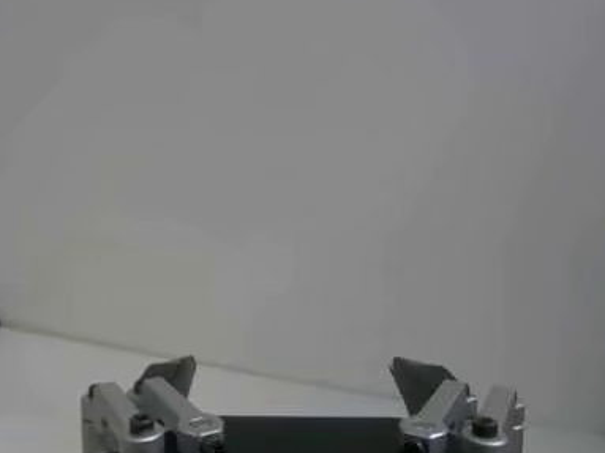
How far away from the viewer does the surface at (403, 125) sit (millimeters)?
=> Approximately 470 mm
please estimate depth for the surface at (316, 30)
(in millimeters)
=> Approximately 467 mm
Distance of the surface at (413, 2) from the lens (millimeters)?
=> Approximately 454 mm
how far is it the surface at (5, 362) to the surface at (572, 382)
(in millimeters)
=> Approximately 537 mm
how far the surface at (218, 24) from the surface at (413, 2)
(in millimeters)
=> Approximately 174 mm
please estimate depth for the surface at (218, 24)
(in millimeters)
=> Approximately 480 mm
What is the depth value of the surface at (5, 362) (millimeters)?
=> Approximately 470 mm
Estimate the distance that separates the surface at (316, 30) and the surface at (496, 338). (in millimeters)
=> Approximately 328 mm
